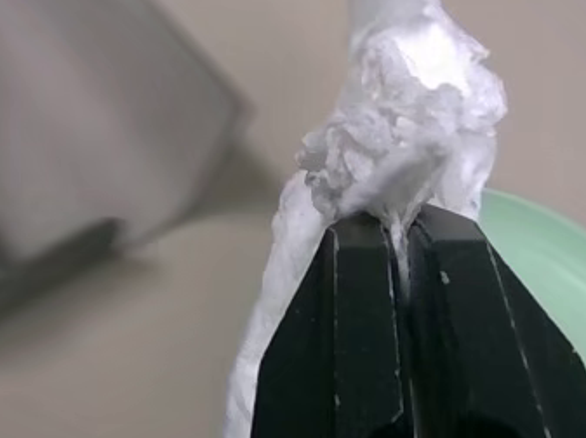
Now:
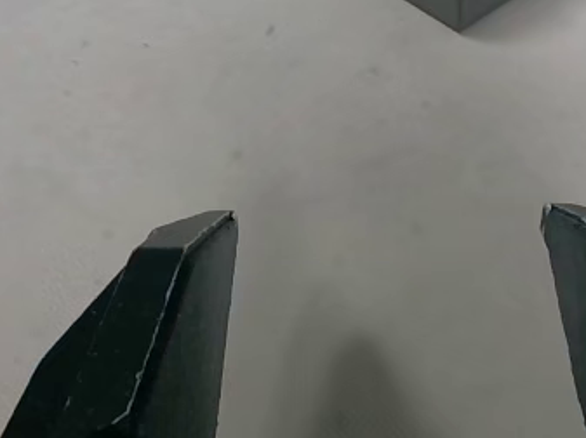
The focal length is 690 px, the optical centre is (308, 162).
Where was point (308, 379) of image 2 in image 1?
out of view
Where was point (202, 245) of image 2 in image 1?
on the gripper
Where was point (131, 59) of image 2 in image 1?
out of view
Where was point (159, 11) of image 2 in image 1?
out of view
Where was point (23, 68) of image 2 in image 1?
out of view
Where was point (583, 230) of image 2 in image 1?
on the gripper
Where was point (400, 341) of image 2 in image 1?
out of view
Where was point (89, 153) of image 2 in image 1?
out of view
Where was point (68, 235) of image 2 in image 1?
out of view
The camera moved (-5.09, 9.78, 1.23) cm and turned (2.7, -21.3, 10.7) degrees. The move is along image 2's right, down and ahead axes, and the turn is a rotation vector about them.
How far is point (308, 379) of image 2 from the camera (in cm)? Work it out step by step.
Match in image 1: out of view, so can't triangulate
Depth ~ 12.5 cm
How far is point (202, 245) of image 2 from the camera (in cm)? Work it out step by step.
Match in image 1: it moves with the camera, so can't triangulate
Depth ~ 8.5 cm
